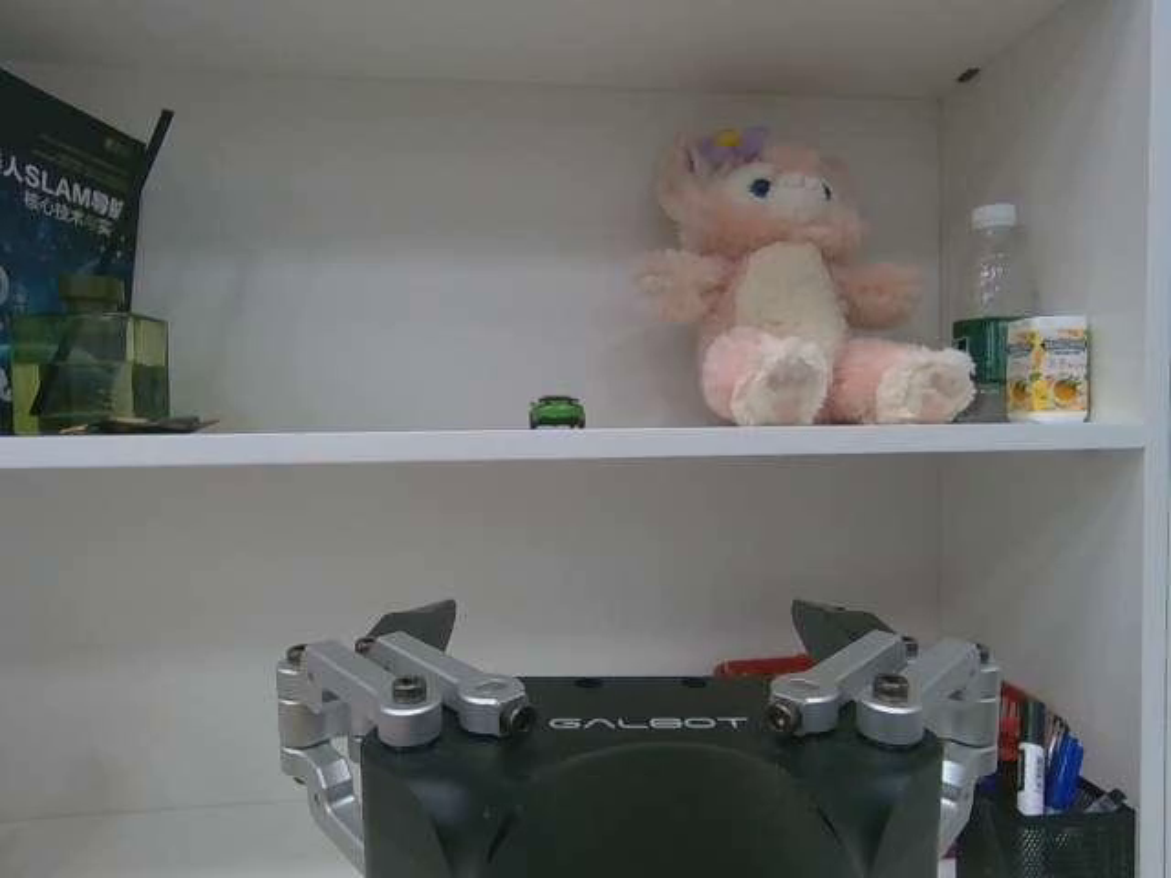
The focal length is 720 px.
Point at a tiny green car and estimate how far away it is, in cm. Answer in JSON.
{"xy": [557, 412], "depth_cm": 51.1}
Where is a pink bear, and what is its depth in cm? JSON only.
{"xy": [793, 282], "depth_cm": 58.1}
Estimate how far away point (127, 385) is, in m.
0.522
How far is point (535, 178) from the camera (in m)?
0.674
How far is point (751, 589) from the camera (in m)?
0.711
